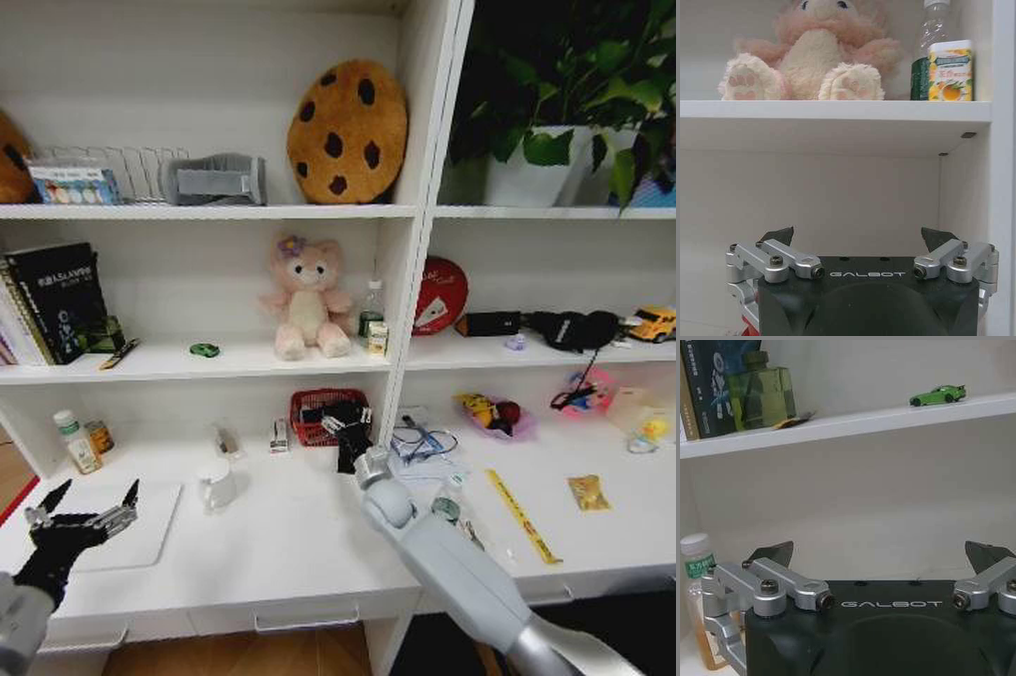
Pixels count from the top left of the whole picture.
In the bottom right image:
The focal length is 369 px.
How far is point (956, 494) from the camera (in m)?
0.719
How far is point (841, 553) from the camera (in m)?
0.754
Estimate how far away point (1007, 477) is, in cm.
70.8
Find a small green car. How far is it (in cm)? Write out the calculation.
Position in the image: (939, 396)
Edges: (909, 399), (965, 392)
Size in the image = √((965 − 909)² + (399 − 392)²) = 56 px
Real size ≈ 8.0 cm
Distance from the camera = focal length × real size / size in the image = 369 × 8.0 / 56 = 52.7 cm
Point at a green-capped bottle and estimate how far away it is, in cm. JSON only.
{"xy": [698, 564], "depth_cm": 54.0}
